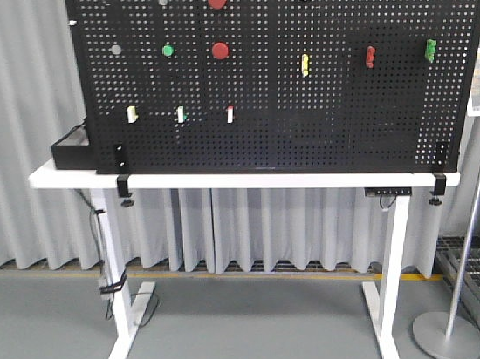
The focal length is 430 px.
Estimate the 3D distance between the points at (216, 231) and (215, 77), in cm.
107.3
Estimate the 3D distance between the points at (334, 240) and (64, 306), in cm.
129.3
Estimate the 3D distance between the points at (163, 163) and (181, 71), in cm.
25.5
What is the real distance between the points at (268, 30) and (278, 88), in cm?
13.9
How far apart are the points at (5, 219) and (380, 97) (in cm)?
198.4
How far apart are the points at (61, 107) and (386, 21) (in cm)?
146.0
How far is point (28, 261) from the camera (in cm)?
222.3
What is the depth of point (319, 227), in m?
2.118
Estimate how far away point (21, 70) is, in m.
1.804
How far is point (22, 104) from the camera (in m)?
1.844
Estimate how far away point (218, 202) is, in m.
1.976
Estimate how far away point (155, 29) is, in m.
1.026
